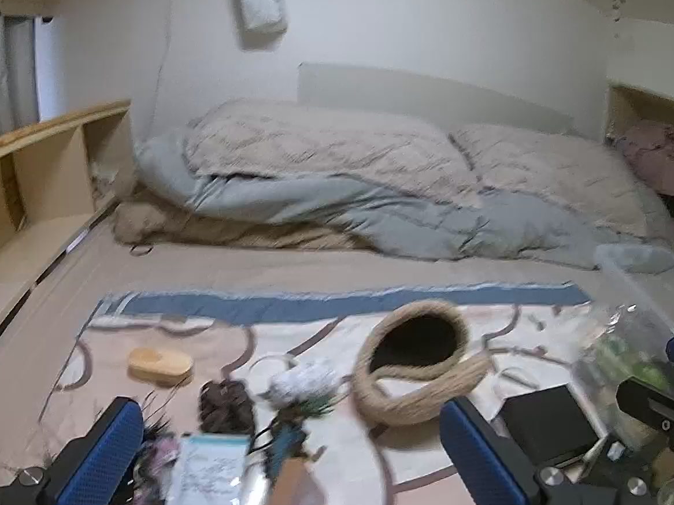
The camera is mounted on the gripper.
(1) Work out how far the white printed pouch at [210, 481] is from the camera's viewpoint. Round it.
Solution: It's about 11 inches away.
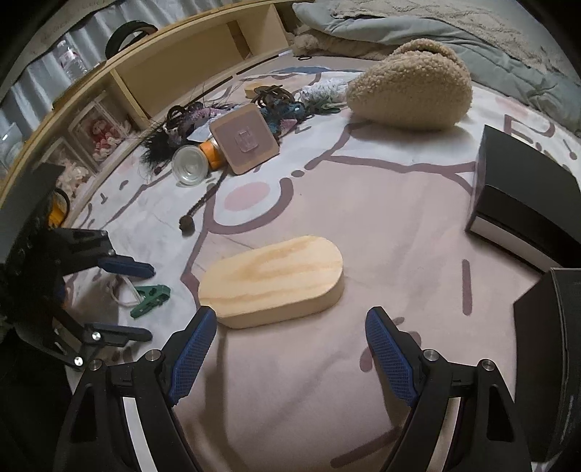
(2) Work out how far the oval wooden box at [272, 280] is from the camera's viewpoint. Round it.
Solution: It's about 5 inches away.
